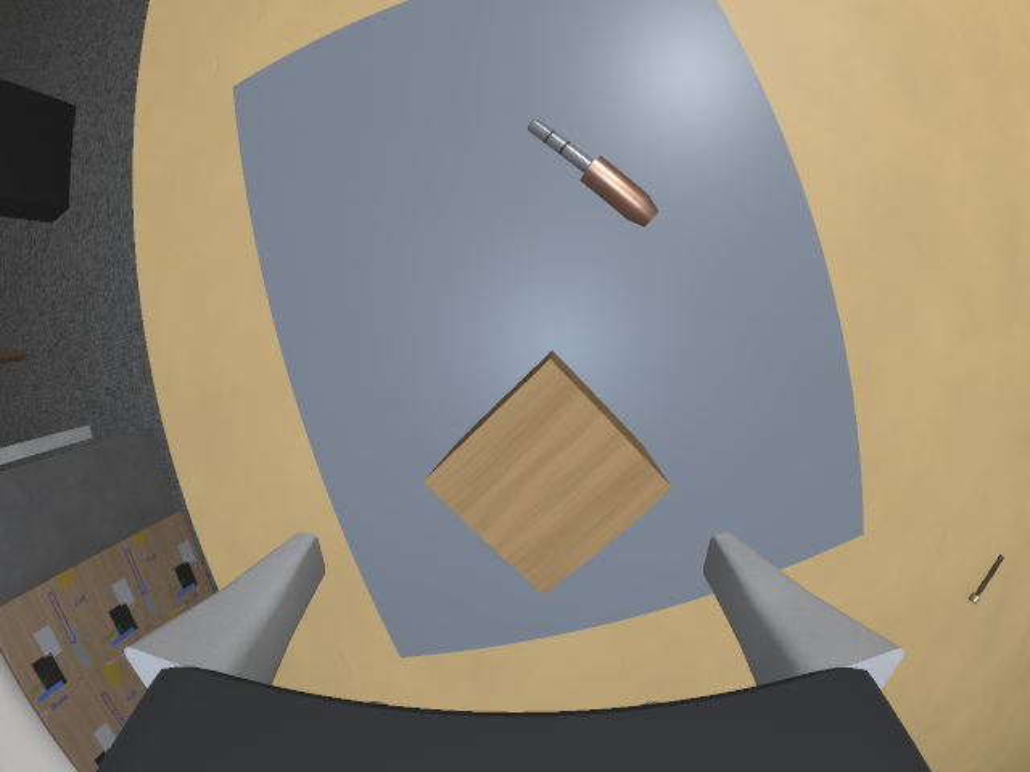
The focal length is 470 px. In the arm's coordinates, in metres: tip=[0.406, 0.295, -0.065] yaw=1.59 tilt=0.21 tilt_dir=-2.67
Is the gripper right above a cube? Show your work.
Cube: at (549, 475)
Spot straight below the gripper: (524, 512)
Gap right in the image ≈ 0.007 m
Gap up in the image ≈ 0.012 m
Image right, in the arm's axes = (cos(yaw), sin(yaw)) = (cos(1.59), sin(1.59)) = (-0.019, 1.000)
Image up, in the arm's axes = (-sin(yaw), cos(yaw)) = (-1.000, -0.019)
Move = gap right × image right + gap up × image up = 0.007 × (-0.019, 1.000) + 0.012 × (-1.000, -0.019) = (-0.012, 0.007) m
New position = tip + move = (0.406, 0.295) + (-0.012, 0.007) = (0.394, 0.302) m
Distance to move = √((-0.012)² + 0.007²) = 0.014 m
Lined up (within 0.02 m)? 0.014 < 0.02, so yes
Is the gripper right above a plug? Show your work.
Plug: at (601, 177)
Spot straight below the gripper: (524, 512)
Gap right in the image ≈ 0.024 m
Gap up in the image ≈ 0.111 m
Image right, in the arm's axes = (cos(yaw), sin(yaw)) = (cos(1.59), sin(1.59)) = (-0.019, 1.000)
Image up, in the arm's axes = (-sin(yaw), cos(yaw)) = (-1.000, -0.019)
Move = gap right × image right + gap up × image up = 0.024 × (-0.019, 1.000) + 0.111 × (-1.000, -0.019) = (-0.111, 0.022) m
New position = tip + move = (0.406, 0.295) + (-0.111, 0.022) = (0.295, 0.317) m
Distance to move = √((-0.111)² + 0.022²) = 0.113 m
Lined up (within 0.02 m)? 0.113 ≥ 0.02, so no
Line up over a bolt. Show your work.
Bolt: at (985, 581)
Spot straight below the gripper: (524, 512)
Gap right in the image ≈ 0.287 m
Gap up in the image ≈ -0.087 m
Image right, in the arm's axes = (cos(yaw), sin(yaw)) = (cos(1.59), sin(1.59)) = (-0.019, 1.000)
Image up, in the arm's axes = (-sin(yaw), cos(yaw)) = (-1.000, -0.019)
Move = gap right × image right + gap up × image up = 0.287 × (-0.019, 1.000) + (-0.087) × (-1.000, -0.019) = (0.082, 0.289) m
New position = tip + move = (0.406, 0.295) + (0.082, 0.289) = (0.488, 0.584) m
Distance to move = √(0.082² + 0.289²) = 0.300 m
Lined up before the move (within 0.02 m)? 0.300 ≥ 0.02, so no
